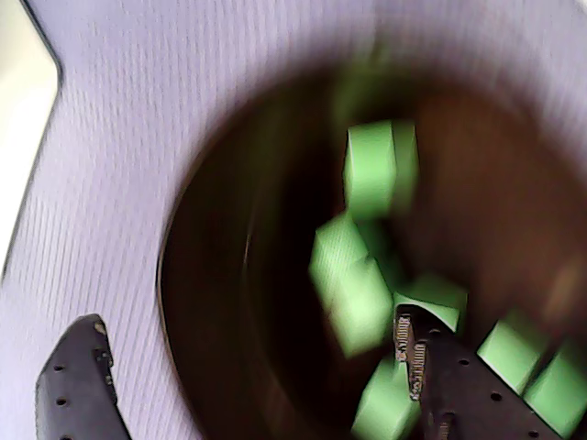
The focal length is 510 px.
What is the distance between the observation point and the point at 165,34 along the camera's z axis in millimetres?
252

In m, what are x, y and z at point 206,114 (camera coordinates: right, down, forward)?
(-0.064, -0.054, 0.253)

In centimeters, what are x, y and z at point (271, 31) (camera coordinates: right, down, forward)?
(-3.0, -9.4, 23.8)

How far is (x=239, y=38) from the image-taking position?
0.794 feet

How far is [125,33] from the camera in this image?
0.861 ft

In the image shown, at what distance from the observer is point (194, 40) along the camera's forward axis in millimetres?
248

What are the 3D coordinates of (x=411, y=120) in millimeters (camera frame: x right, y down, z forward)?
(35, -42, 213)

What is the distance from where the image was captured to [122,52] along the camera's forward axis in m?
0.264

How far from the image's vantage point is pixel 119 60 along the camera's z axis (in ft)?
0.871

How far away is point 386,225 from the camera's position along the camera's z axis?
211mm

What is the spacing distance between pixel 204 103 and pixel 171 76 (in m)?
0.027

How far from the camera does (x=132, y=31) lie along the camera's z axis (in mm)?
260

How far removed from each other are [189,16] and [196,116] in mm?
58

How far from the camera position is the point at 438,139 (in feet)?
0.690
